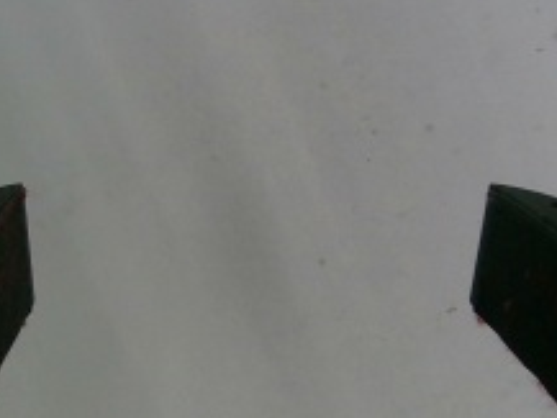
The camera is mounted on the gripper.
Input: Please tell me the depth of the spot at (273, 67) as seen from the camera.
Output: Approximately 20.3 centimetres
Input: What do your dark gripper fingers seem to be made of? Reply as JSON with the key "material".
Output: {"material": "plastic or rubber"}
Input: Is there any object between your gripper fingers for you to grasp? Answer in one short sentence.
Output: No, there is only a plain pale surface with a few small specks between your fingers.
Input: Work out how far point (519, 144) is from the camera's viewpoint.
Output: Approximately 22.3 centimetres
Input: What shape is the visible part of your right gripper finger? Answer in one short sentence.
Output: It is a blocky, angular shape with straight edges and a flat inner face.
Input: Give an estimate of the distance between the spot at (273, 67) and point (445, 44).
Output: Approximately 6.3 centimetres
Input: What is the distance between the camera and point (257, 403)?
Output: Approximately 23.4 centimetres
